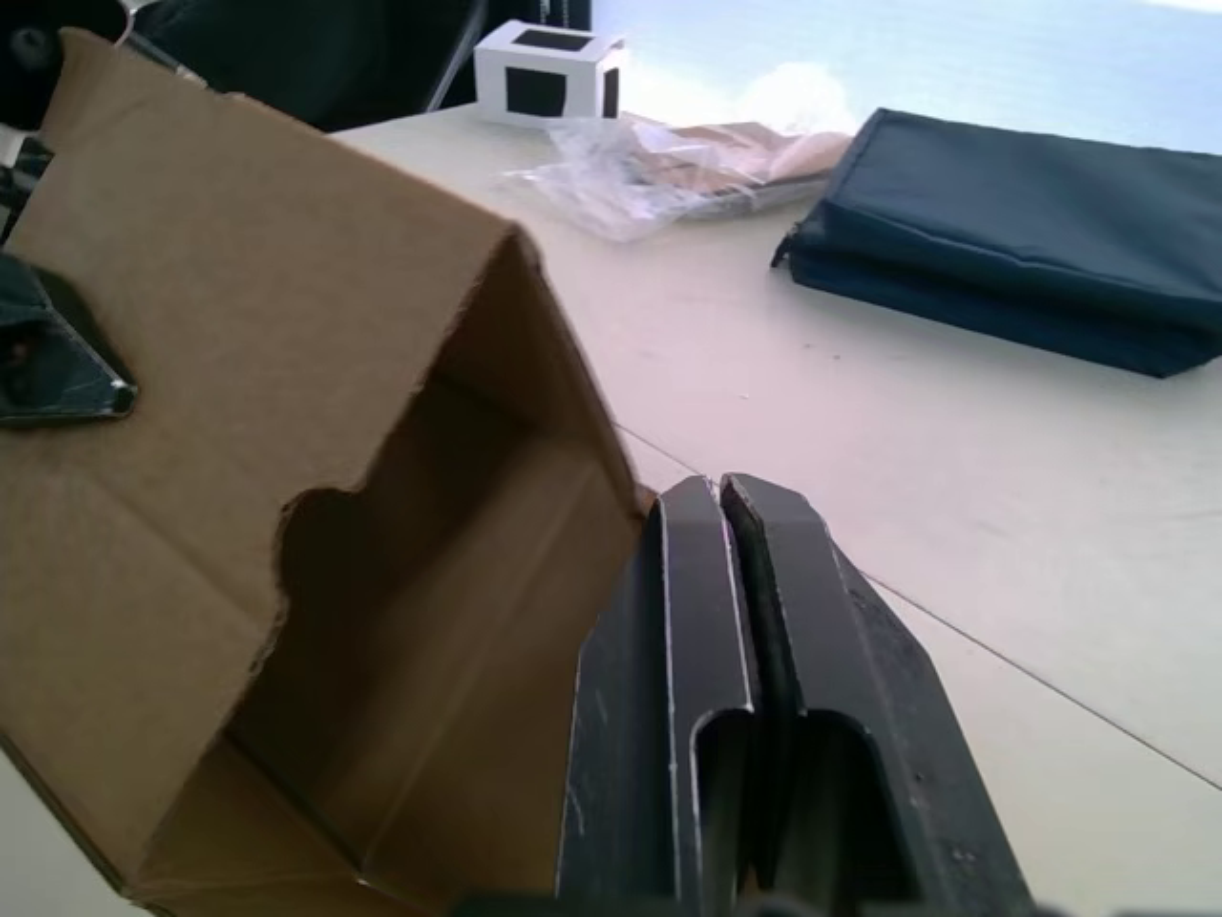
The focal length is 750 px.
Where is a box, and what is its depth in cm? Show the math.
Position in the image: (537, 71)
Opposite edges: (475, 67), (619, 86)
Size in the image = √((619 - 475)² + (86 - 67)²) = 145 px
Actual size ≈ 13.0 cm
Distance = focal length × actual size / size in the image = 750 × 13.0 / 145 = 67.2 cm
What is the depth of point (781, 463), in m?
0.324
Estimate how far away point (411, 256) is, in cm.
10.0
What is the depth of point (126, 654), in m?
0.103
